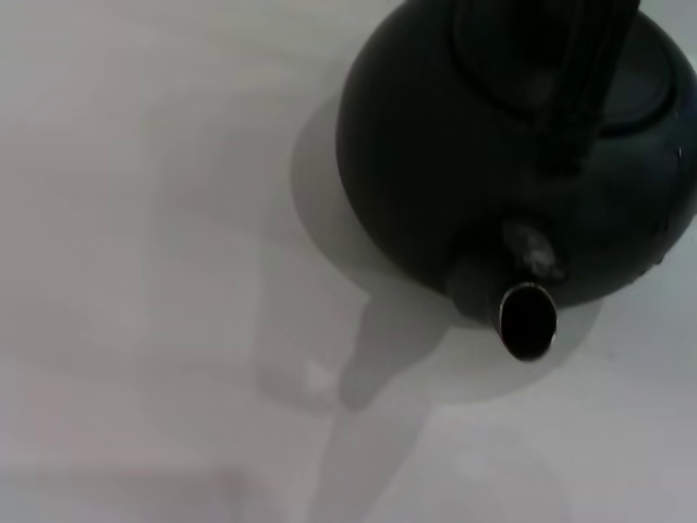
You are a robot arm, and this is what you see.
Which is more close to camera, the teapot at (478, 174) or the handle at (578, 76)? handle
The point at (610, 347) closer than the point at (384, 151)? nope
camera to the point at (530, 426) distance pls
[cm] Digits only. 24
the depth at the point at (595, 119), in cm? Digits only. 18
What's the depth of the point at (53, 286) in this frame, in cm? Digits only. 25
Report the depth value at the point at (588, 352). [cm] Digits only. 26
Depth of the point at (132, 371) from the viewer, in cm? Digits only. 23
